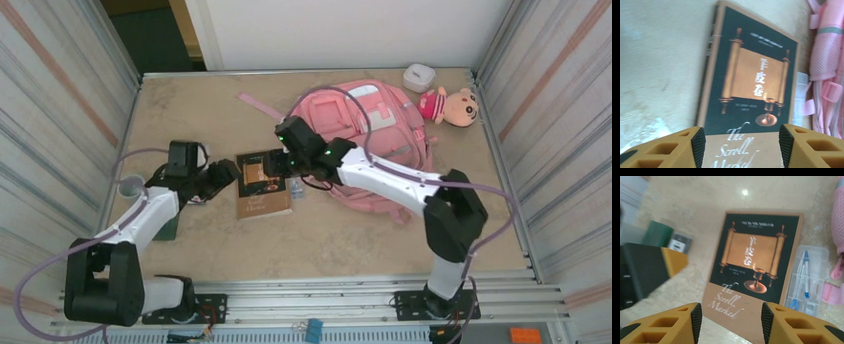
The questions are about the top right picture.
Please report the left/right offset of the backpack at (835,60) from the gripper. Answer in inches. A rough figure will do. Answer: 6 to the right
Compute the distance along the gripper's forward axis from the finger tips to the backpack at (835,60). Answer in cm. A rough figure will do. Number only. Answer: 17
